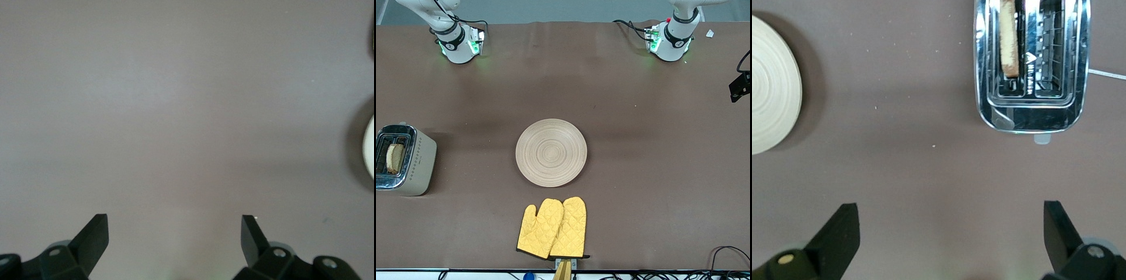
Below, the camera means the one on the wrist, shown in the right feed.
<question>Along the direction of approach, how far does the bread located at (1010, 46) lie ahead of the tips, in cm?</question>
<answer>approximately 24.5 cm</answer>
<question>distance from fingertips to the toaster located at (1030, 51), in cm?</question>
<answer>approximately 30.1 cm</answer>
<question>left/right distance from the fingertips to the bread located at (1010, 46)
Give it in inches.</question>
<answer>2.4 in to the right</answer>
